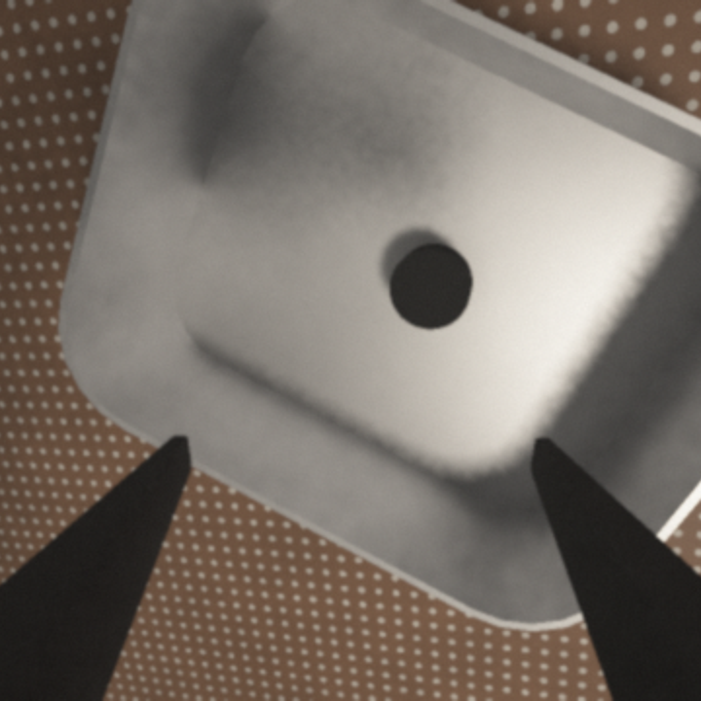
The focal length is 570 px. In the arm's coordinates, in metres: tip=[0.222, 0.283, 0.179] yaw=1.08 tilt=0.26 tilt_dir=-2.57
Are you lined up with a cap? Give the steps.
Cap: at (431, 287)
Spot straight below the gripper: (430, 312)
Gap right in the picture ≈ 0.000 m
Gap up in the picture ≈ 0.011 m
Picture right, in the arm's axes = (cos(yaw), sin(yaw)) = (cos(1.08), sin(1.08)) = (0.471, 0.882)
Picture up, in the arm's axes = (-sin(yaw), cos(yaw)) = (-0.882, 0.471)
Move = gap right × picture right + gap up × picture up = 0.000 × (0.471, 0.882) + 0.011 × (-0.882, 0.471) = (-0.010, 0.005) m
Target = tip + move = (0.222, 0.283) + (-0.010, 0.005) = (0.212, 0.288) m
Distance to move = √((-0.010)² + 0.005²) = 0.011 m
Lined up (within 0.02 m)? 0.011 < 0.02, so yes
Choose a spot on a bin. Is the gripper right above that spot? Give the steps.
Bin: at (553, 224)
Spot straight below the gripper: (430, 312)
Gap right in the picture ≈ 0.052 m
Gap up in the picture ≈ 0.040 m
Picture right, in the arm's axes = (cos(yaw), sin(yaw)) = (cos(1.08), sin(1.08)) = (0.471, 0.882)
Picture up, in the arm's axes = (-sin(yaw), cos(yaw)) = (-0.882, 0.471)
Move = gap right × picture right + gap up × picture up = 0.052 × (0.471, 0.882) + 0.040 × (-0.882, 0.471) = (-0.011, 0.065) m
Target = tip + move = (0.222, 0.283) + (-0.011, 0.065) = (0.211, 0.348) m
Distance to move = √((-0.011)² + 0.065²) = 0.066 m
Lined up (within 0.02 m)? 0.066 ≥ 0.02, so no
